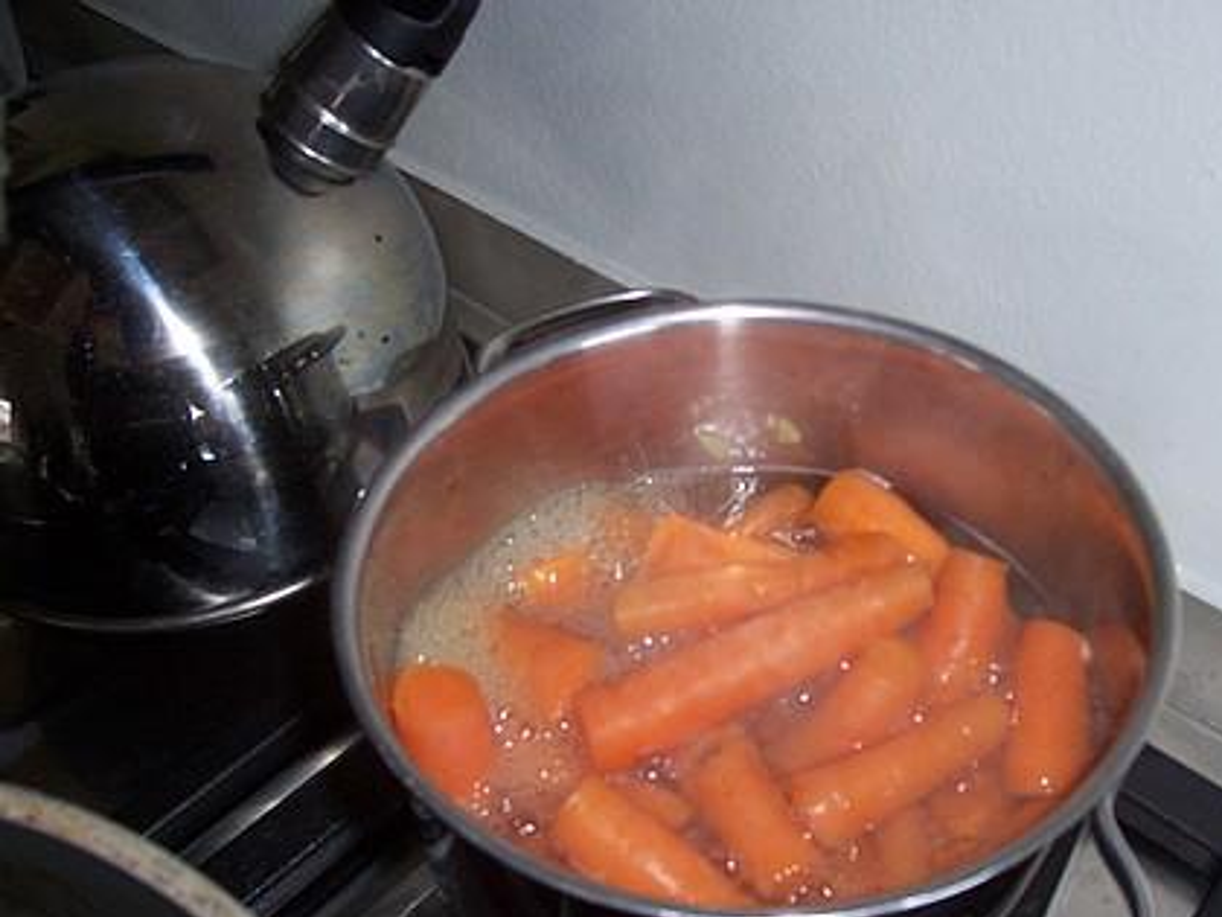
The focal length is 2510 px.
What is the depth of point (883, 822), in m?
0.640
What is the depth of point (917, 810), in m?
0.645
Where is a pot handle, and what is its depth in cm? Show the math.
Position in the image: (574, 318)
Edge pixels: (472, 362), (685, 292)
Size in the image = √((685 - 472)² + (362 - 292)²) = 224 px
True size ≈ 6.3 cm
Depth = focal length × true size / size in the image = 2510 × 6.3 / 224 = 70.6 cm
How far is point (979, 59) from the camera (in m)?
0.663
